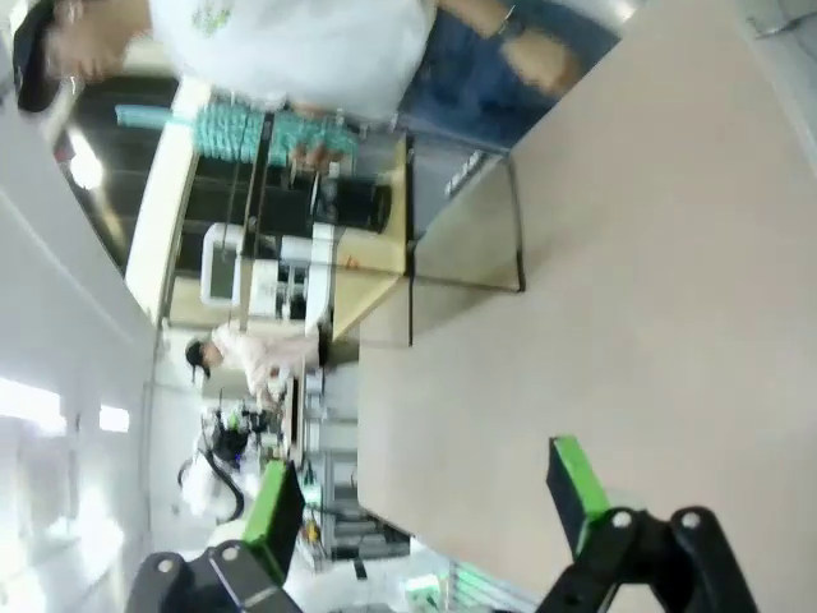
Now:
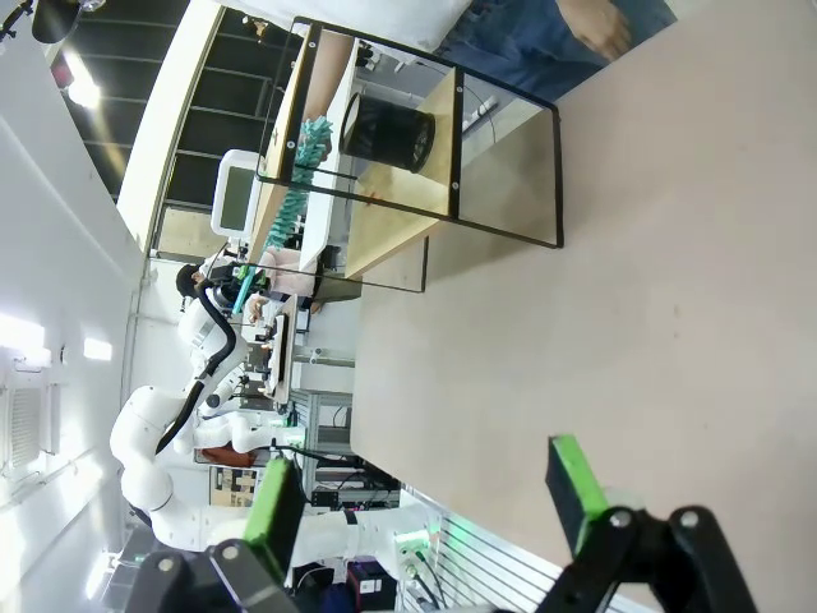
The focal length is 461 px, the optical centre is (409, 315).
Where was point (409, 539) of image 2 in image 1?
[419, 587]
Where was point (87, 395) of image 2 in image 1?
[105, 463]
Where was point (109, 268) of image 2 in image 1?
[121, 338]
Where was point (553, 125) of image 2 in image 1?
[509, 174]
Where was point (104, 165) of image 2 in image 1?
[110, 237]
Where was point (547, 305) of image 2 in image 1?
[514, 349]
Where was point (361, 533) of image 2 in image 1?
[372, 584]
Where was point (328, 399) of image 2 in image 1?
[342, 456]
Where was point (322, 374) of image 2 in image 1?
[337, 434]
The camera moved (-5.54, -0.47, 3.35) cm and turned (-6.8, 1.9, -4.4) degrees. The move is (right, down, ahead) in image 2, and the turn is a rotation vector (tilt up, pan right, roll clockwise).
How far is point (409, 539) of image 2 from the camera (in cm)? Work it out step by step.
In image 1: (419, 587)
Lens distortion: too large to triangulate
Depth ≈ 98.1 cm
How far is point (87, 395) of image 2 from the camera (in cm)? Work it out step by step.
In image 1: (105, 463)
Lens distortion: too large to triangulate
Depth ≈ 357.7 cm
